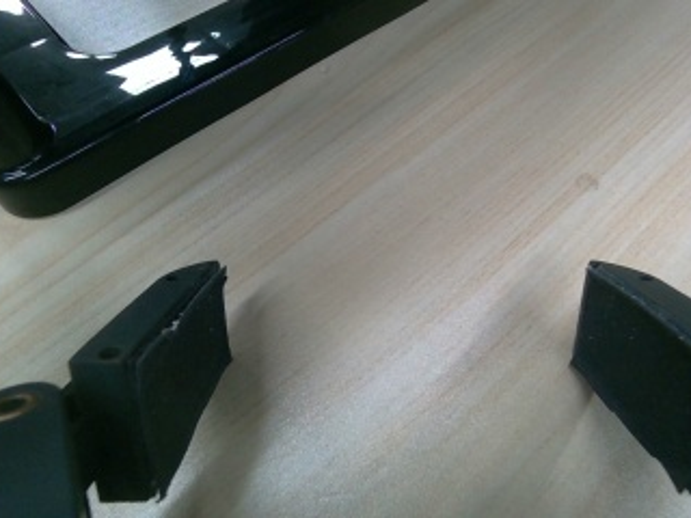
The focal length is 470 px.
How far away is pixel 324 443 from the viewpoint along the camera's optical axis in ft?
0.311

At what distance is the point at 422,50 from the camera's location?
150 millimetres

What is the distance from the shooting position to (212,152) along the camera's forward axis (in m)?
0.131

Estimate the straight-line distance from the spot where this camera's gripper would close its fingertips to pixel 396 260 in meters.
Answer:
0.007

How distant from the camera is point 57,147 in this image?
0.378 ft

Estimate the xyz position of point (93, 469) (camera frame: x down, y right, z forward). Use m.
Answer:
(0.028, -0.033, 0.062)

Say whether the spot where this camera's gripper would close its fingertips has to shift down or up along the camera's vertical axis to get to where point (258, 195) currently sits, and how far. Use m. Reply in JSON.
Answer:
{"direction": "up", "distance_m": 0.024}

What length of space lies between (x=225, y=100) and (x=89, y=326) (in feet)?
0.230

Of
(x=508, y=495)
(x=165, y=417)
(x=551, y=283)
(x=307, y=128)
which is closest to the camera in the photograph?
(x=165, y=417)

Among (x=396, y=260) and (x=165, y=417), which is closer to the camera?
(x=165, y=417)

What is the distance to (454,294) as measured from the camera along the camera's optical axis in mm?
110

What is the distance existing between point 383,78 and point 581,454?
11.4 centimetres

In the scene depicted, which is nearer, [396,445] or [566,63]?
[396,445]

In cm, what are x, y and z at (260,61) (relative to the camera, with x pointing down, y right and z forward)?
(-5.6, -2.4, 13.4)

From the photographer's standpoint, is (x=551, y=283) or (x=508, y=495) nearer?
(x=508, y=495)

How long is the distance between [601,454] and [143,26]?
0.579 ft

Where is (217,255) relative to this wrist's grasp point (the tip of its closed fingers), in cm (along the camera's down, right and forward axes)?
(-0.8, -4.4, 0.2)

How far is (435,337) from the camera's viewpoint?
0.345 feet

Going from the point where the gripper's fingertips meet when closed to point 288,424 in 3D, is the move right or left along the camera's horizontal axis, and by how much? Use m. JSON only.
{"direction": "left", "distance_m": 0.024}

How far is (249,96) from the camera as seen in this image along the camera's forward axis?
0.138m

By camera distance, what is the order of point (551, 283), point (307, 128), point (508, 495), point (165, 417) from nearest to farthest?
point (165, 417) → point (508, 495) → point (551, 283) → point (307, 128)

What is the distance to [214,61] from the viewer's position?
0.429ft

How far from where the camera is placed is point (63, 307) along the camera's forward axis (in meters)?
0.110

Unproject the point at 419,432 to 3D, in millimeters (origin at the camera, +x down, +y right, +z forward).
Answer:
(36, 15, 96)

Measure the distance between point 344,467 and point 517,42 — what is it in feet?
0.458

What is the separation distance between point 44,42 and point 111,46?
2.0cm

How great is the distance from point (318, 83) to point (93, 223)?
0.075 m
